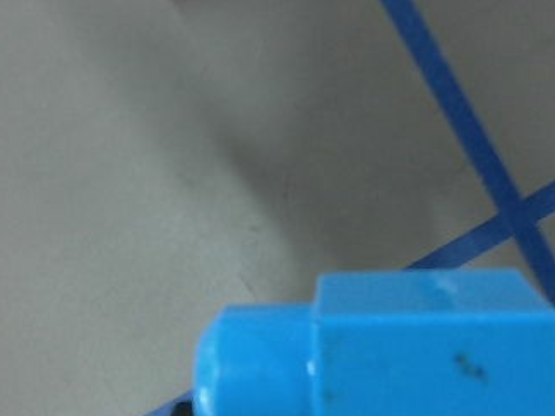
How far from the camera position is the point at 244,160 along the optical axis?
30.0cm

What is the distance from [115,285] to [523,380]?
21.3 cm

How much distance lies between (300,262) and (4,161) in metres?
0.118

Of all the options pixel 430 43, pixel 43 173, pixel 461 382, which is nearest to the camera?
pixel 461 382

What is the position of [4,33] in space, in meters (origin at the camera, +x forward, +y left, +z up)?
(0.296, 0.100, 0.064)

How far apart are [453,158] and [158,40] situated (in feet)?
0.383

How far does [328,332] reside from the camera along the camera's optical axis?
0.419 ft

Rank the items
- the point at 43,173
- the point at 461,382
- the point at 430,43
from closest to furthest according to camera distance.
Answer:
the point at 461,382
the point at 430,43
the point at 43,173

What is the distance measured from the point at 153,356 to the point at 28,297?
53 millimetres

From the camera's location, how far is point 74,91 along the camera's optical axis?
0.982ft

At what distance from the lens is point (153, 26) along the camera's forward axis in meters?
0.291

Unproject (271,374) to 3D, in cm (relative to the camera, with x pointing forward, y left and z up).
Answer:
(14.1, 0.1, -2.8)

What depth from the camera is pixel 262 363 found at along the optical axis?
141 mm

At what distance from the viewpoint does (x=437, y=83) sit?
288mm

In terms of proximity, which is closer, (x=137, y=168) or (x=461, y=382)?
(x=461, y=382)

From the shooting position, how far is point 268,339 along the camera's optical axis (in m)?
0.144

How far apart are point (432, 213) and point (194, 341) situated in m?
0.105

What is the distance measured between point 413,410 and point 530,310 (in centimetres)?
2.4

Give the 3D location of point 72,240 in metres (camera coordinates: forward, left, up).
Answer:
(0.312, 0.078, -0.012)

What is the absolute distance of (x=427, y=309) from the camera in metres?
0.130

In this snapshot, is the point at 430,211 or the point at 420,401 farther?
the point at 430,211

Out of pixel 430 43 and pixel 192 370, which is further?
pixel 192 370

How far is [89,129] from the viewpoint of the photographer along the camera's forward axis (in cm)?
30.2
